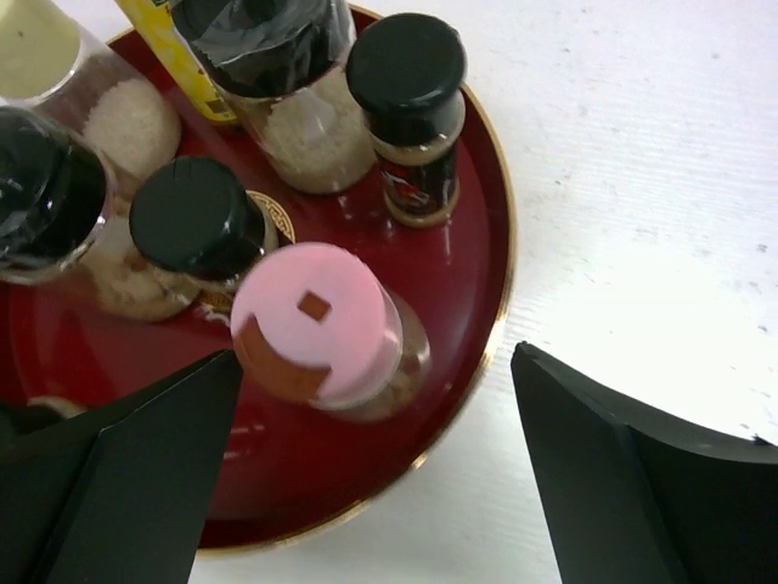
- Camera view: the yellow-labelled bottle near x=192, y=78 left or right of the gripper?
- left
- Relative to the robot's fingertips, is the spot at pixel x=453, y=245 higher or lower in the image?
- higher
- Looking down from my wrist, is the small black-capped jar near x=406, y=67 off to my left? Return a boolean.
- false
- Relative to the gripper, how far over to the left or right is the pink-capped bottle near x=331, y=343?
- left by 12mm
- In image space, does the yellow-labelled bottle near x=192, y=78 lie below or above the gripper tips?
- above
